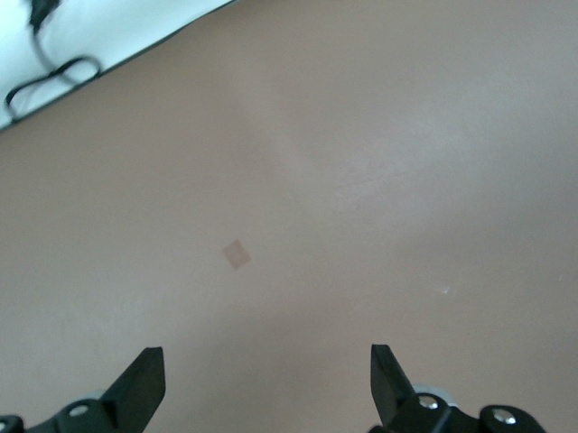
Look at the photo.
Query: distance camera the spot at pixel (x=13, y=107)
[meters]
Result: about 0.419 meters
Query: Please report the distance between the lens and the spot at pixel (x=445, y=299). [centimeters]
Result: about 39.8 centimeters
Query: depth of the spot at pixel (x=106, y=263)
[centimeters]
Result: about 42.7 centimeters
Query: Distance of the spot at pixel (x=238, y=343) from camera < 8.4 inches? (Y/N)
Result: N
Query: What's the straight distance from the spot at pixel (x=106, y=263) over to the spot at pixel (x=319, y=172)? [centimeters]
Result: about 28.3 centimeters
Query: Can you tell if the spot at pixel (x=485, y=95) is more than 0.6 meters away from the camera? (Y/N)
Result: N
